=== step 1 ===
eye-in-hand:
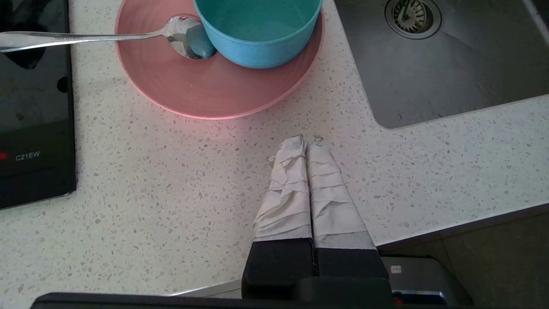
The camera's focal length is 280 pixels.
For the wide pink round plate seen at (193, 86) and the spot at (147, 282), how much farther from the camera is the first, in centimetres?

The distance from the camera to the wide pink round plate seen at (193, 86) minus the distance to the spot at (147, 282) comes out to 3.5 centimeters.

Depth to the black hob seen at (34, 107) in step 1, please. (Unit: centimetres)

The distance between the lens and the black hob seen at (34, 107) in step 1 is 26.1 centimeters.

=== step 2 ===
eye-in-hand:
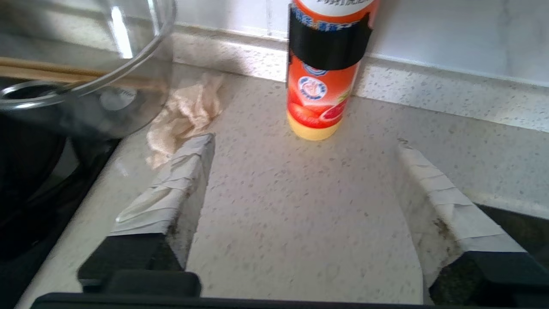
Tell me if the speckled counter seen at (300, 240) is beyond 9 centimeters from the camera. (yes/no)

Yes.

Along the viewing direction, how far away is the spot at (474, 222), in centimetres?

In this image, the depth of the spot at (474, 222) is roughly 8.3 centimeters.

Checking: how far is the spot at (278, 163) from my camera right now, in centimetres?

The distance from the camera to the spot at (278, 163) is 25.4 centimeters.

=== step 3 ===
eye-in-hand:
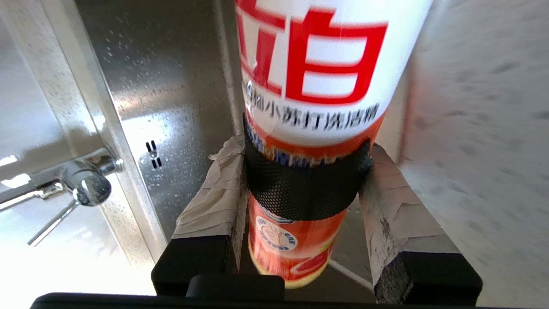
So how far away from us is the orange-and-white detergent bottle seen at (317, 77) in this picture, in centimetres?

The z-distance from the camera to the orange-and-white detergent bottle seen at (317, 77) is 7.3 centimeters.

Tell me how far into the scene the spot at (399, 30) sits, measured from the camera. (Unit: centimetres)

The spot at (399, 30) lies at roughly 6.9 centimeters from the camera.

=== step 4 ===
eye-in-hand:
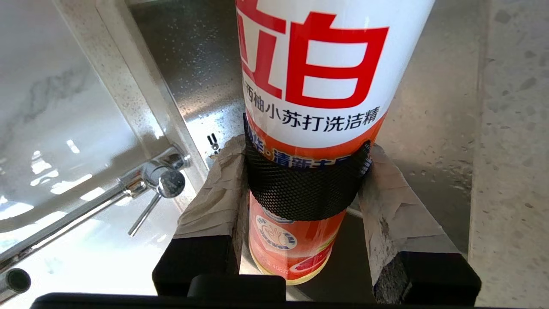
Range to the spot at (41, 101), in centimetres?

By my estimate, the spot at (41, 101) is 39.8 centimeters from the camera.

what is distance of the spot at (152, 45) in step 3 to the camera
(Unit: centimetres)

The spot at (152, 45) in step 3 appears at a camera distance of 39.2 centimeters.

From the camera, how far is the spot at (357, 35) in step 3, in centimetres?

Measured from the camera, the spot at (357, 35) in step 3 is 6.6 centimeters away.

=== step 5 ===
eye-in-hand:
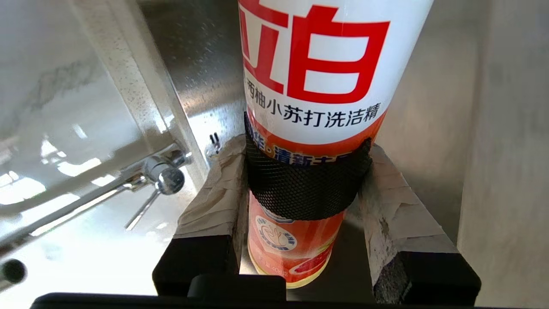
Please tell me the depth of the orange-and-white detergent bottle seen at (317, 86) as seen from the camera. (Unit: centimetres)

The distance from the camera to the orange-and-white detergent bottle seen at (317, 86) comes out to 7.6 centimeters.

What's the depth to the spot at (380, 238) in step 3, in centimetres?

Relative to the camera, the spot at (380, 238) in step 3 sits at a depth of 9.6 centimeters.

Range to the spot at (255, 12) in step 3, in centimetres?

The spot at (255, 12) in step 3 has a depth from the camera of 7.0 centimeters.

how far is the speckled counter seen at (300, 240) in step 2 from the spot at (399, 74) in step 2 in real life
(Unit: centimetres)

The direct distance between the spot at (399, 74) in step 2 and the speckled counter seen at (300, 240) in step 2 works out to 18.6 centimeters.

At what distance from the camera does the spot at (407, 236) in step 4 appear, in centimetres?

The distance from the camera to the spot at (407, 236) in step 4 is 8.5 centimeters.

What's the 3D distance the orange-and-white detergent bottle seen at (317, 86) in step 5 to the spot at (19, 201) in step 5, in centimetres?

Between the orange-and-white detergent bottle seen at (317, 86) in step 5 and the spot at (19, 201) in step 5, the distance is 52.9 centimeters.

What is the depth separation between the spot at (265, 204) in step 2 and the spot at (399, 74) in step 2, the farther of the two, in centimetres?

Taking the spot at (265, 204) in step 2 as the reference, the spot at (399, 74) in step 2 is farther away by 4.1 centimeters.

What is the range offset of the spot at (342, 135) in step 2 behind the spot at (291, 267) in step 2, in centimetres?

The distance from the camera to the spot at (342, 135) in step 2 exceeds that to the spot at (291, 267) in step 2 by 7.4 centimeters.

